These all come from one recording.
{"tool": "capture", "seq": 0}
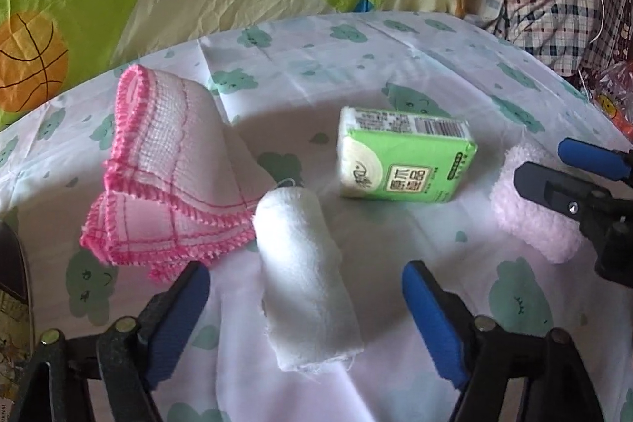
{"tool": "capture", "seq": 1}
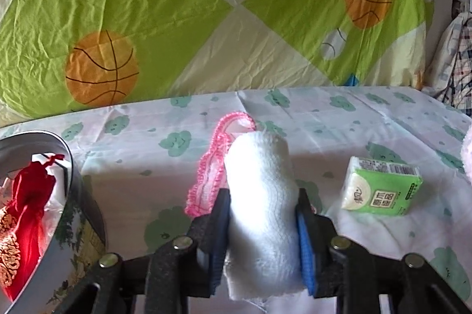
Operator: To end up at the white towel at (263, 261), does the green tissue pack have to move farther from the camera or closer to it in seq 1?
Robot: Closer.
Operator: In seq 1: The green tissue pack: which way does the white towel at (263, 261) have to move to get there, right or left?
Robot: Right.
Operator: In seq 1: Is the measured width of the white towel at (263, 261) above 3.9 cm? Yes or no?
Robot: No.
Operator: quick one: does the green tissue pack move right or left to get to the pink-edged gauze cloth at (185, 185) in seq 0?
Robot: Left.
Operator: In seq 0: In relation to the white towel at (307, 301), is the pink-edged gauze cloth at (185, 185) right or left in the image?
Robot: Left.
